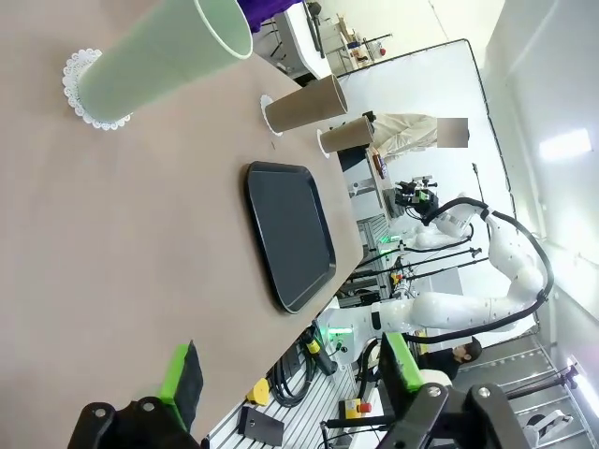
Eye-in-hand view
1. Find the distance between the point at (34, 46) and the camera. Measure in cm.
That's 20.7 cm.
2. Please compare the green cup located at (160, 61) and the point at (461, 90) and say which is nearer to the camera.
The closer one is the green cup located at (160, 61).
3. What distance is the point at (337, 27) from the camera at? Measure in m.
Maybe 3.947 m.
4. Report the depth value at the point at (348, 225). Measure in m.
Somewhere near 1.191 m.
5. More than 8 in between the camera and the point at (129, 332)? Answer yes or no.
yes
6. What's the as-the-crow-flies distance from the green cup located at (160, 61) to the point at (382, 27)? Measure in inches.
Approximately 179.1 in.
